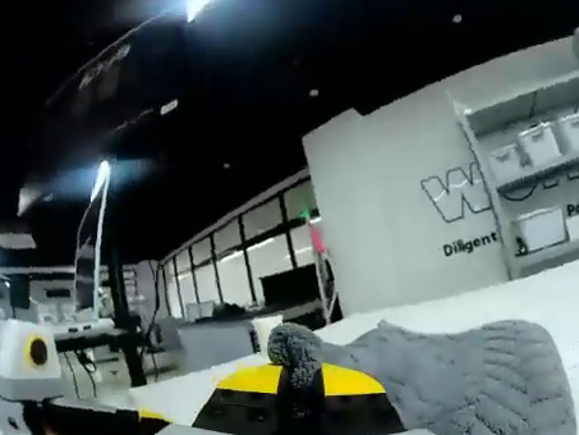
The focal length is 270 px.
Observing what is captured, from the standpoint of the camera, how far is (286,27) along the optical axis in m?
1.65

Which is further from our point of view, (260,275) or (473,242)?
(260,275)

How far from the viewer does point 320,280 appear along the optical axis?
2.64m

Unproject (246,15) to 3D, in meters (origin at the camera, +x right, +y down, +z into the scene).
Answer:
(-0.301, -1.406, 1.479)

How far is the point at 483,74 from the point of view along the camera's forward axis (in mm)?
1916

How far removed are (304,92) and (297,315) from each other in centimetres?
210.9

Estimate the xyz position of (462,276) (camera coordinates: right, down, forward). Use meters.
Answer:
(1.535, 0.498, 2.015)

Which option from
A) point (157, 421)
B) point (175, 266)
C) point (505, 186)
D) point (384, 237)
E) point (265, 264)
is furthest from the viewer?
point (175, 266)

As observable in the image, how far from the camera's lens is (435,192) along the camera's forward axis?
2.25 meters

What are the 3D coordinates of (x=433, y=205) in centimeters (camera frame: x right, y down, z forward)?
(132.7, -13.4, 225.0)

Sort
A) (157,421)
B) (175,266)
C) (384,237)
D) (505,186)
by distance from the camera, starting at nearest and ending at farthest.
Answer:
(157,421) → (505,186) → (384,237) → (175,266)

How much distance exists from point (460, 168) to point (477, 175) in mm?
176

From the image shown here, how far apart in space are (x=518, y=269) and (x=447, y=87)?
1901 millimetres

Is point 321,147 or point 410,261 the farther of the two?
point 321,147

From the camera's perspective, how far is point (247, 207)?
182.93 inches

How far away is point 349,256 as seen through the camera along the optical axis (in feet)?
8.83

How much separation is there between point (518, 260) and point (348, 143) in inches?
80.07

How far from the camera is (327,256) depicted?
2645 millimetres

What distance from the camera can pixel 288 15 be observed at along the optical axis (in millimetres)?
1549

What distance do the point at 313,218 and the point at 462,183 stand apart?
82.21 inches

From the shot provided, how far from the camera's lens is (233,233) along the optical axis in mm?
4907

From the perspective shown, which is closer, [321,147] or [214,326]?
[214,326]

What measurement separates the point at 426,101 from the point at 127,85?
272.6 cm
